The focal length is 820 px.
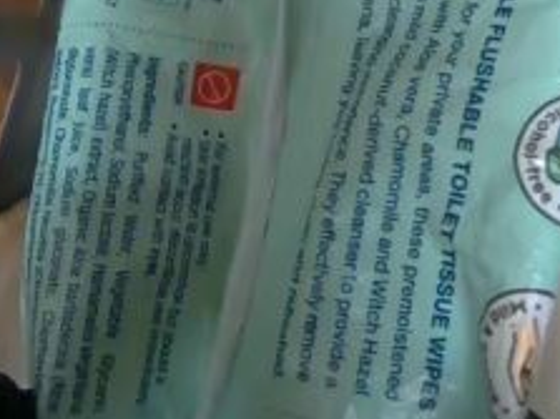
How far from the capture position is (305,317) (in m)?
0.077

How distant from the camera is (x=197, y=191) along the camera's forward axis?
81mm

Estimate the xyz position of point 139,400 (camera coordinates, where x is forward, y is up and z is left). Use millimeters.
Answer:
(80, -18, 14)

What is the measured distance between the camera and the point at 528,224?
0.076m

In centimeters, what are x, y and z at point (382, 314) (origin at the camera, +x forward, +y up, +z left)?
(7.6, -0.9, -0.9)

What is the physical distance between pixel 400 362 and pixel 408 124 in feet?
0.072

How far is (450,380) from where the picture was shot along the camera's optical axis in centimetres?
7.6

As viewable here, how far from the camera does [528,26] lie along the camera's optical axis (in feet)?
0.253

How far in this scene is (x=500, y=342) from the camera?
0.076 m

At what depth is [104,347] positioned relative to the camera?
0.264ft

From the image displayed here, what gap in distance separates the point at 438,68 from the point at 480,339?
0.083 feet

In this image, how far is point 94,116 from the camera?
0.081 metres

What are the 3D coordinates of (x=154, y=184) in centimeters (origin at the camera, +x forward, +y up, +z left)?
(8.1, 0.3, 1.3)

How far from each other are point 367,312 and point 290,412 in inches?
0.46

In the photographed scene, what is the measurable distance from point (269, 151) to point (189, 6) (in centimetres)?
1.7

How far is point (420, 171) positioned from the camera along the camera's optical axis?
0.252ft
